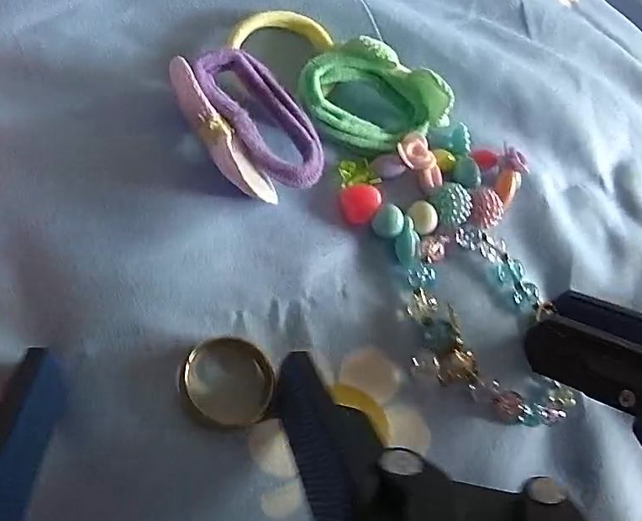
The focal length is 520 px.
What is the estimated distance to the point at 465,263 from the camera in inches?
6.17

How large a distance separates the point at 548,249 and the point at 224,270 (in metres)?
0.11

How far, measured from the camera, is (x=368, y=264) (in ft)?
0.48

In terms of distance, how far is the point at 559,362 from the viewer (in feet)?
0.46

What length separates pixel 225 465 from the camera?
11.0cm

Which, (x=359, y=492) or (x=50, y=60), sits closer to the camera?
(x=359, y=492)

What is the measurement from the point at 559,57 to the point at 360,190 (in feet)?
0.47

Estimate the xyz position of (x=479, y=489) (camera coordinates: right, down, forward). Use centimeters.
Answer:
(3.2, 4.1, 8.6)

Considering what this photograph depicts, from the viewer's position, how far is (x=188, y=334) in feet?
0.40

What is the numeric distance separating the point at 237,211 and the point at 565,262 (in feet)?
0.38

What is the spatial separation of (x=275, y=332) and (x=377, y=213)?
0.155 feet

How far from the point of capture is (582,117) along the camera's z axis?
0.20m

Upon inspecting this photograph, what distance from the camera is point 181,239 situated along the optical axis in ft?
0.43

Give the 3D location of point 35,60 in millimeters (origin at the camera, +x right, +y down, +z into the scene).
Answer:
(-89, -65, 139)

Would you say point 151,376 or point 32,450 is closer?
point 32,450

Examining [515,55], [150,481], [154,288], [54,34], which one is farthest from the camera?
[515,55]

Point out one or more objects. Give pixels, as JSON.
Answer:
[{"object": "gold ring", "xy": [228, 381]}]

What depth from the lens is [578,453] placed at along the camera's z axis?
13.8 centimetres
